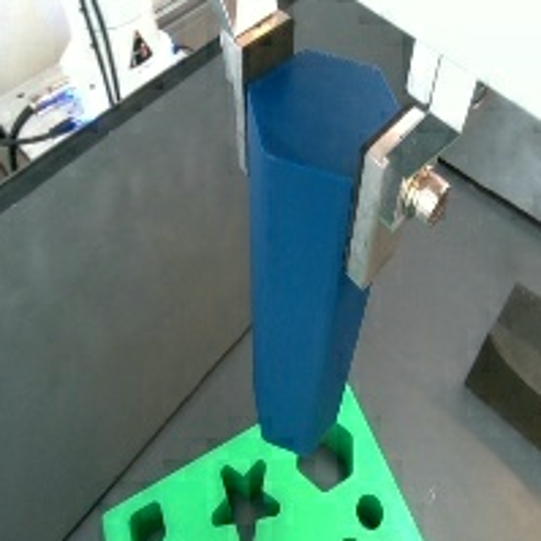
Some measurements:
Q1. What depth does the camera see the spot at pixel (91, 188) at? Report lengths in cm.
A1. 40.6 cm

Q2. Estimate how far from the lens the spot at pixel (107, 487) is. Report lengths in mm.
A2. 408 mm

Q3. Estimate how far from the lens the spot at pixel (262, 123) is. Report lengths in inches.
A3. 5.1 in

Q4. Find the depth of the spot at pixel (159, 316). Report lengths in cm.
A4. 43.8 cm

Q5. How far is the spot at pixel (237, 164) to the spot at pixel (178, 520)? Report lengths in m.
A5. 0.284 m

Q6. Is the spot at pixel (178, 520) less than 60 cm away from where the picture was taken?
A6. yes

